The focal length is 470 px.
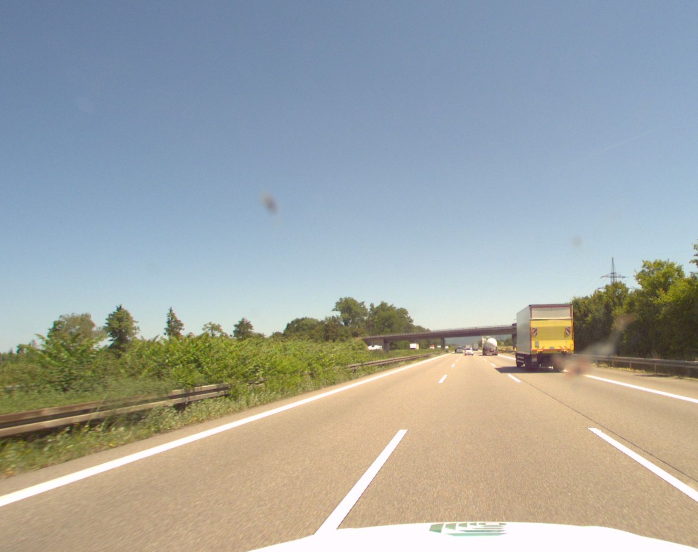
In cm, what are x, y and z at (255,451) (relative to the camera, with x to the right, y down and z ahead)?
(-136, 262, 739)

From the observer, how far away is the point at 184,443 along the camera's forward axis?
8323 millimetres

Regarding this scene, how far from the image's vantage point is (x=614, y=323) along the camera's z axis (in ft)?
120

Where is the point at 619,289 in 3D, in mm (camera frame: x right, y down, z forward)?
(23695, 861, 37764)

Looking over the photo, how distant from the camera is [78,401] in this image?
9.07 metres

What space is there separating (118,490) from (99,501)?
44 centimetres

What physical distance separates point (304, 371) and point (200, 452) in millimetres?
10458

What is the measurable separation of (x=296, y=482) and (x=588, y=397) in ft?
33.1

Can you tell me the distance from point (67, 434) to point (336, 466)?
4.35 metres

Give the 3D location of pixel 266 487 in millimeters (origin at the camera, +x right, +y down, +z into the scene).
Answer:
(-884, 2323, 5359)

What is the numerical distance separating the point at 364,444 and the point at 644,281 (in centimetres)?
2899

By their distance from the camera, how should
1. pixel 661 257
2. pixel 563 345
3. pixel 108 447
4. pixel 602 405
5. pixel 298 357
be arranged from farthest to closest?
pixel 661 257 → pixel 563 345 → pixel 298 357 → pixel 602 405 → pixel 108 447

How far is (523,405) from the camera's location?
11153mm

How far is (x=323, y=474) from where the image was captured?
18.8ft

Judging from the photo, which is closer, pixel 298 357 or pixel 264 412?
pixel 264 412

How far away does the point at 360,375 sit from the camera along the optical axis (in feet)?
84.2

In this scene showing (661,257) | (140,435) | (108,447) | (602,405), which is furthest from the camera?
(661,257)

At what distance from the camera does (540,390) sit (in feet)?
48.5

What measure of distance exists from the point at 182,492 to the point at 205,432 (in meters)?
4.25

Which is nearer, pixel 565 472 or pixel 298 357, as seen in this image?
pixel 565 472

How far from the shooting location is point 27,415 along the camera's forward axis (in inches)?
306

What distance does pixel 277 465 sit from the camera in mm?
6390

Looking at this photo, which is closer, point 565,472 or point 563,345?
point 565,472
